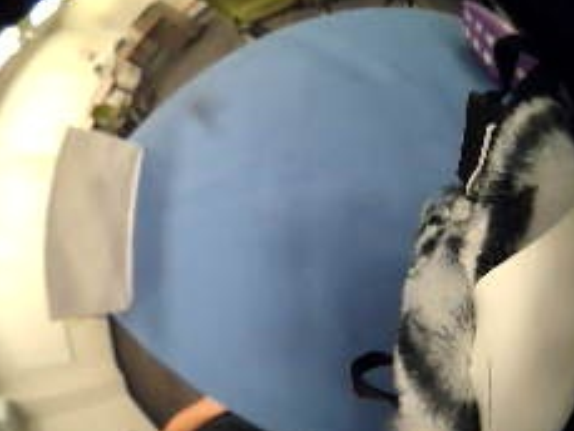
how much further is the spot at (302, 116) than the spot at (404, 266) from the cam
Options: 8 cm | 5 cm
5 cm
Give an estimate of the distance between the spot at (109, 144) and the spot at (304, 397).
Options: 43 cm | 186 cm | 21 cm | 90 cm
43 cm
depth of the spot at (354, 149)
Options: 7 cm | 14 cm | 10 cm
14 cm
The spot at (404, 266) to the spot at (354, 149), how far?
Options: 2 cm | 5 cm | 9 cm | 1 cm
9 cm
Out of the spot at (304, 397) and the spot at (116, 199), which is closer in?
Options: the spot at (304, 397) | the spot at (116, 199)
the spot at (304, 397)
If you stretched a string from the spot at (359, 241) straight to the spot at (302, 116), how long would it be?
Options: 11 cm | 5 cm | 24 cm
11 cm
depth from camera for the spot at (109, 144)
Options: 35 cm | 15 cm | 10 cm | 23 cm
23 cm
